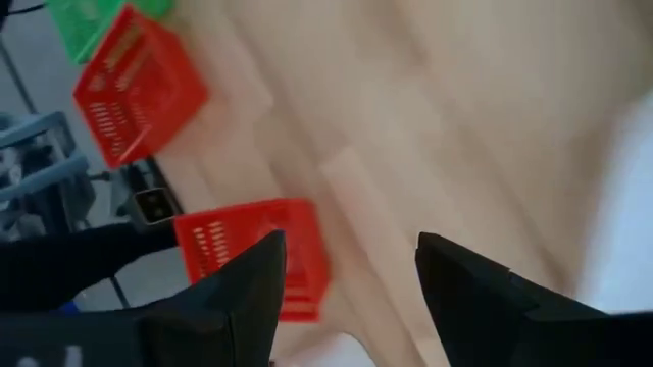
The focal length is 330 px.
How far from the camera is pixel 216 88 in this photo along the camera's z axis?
1.188ft

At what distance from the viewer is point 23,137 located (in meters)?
1.033

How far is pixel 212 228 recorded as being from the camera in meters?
0.358

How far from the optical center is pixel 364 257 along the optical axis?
0.314 m

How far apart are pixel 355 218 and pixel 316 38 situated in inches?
6.68

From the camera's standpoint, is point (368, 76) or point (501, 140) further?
point (368, 76)

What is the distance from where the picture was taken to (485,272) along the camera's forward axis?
7.4 centimetres

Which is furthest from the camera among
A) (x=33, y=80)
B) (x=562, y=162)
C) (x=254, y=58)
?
(x=33, y=80)

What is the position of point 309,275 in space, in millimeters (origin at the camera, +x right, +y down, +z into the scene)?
(-13, 78, 291)

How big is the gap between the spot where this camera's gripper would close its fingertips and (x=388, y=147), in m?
0.190

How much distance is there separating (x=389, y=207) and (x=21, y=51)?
264.0 centimetres

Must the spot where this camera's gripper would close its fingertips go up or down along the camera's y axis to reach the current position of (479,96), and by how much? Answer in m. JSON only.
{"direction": "up", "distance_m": 0.087}

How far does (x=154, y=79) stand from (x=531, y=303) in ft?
1.446

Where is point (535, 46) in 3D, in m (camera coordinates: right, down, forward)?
(0.147, -0.098, 0.227)

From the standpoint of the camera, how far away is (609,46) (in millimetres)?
210

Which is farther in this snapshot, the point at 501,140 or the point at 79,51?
the point at 79,51

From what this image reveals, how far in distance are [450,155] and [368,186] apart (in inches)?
2.95

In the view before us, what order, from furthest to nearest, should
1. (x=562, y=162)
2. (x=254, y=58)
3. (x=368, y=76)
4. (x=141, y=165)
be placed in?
(x=141, y=165), (x=254, y=58), (x=368, y=76), (x=562, y=162)

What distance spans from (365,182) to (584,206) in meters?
0.163

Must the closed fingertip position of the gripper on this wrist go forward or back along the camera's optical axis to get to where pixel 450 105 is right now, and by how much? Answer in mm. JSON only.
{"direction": "forward", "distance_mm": 149}

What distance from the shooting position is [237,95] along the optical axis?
0.351m

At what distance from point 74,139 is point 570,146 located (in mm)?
1396

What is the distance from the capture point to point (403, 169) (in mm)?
284

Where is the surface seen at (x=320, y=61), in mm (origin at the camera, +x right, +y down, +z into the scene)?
(-3, -115, 301)

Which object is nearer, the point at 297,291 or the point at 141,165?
the point at 297,291

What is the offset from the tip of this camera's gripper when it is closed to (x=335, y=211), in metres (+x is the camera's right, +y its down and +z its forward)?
(0.000, 0.005, 0.212)

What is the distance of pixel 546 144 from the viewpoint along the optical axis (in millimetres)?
234
